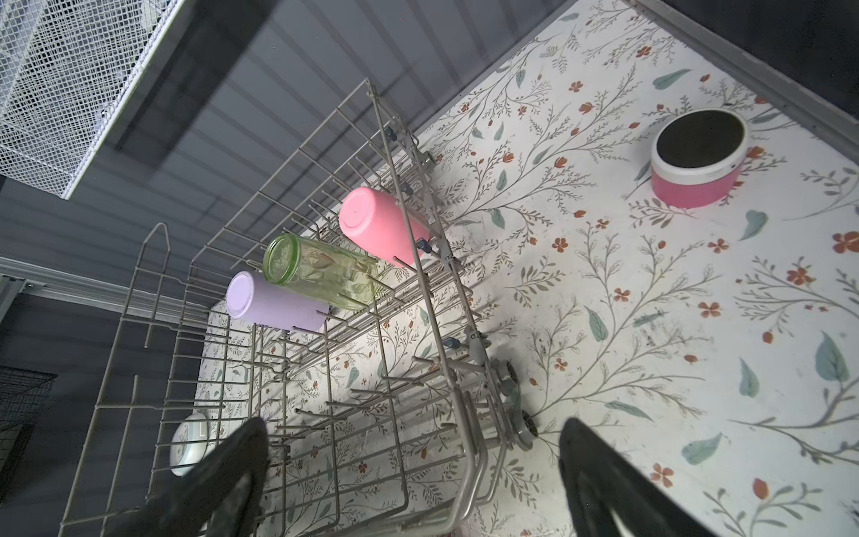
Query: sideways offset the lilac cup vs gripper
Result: 20.1 cm to the left
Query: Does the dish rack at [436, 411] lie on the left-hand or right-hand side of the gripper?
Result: right
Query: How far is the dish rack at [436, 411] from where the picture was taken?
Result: 37.1 cm
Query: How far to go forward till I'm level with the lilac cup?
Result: 27.9 cm
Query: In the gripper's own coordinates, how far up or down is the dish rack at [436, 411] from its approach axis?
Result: 23.4 cm down
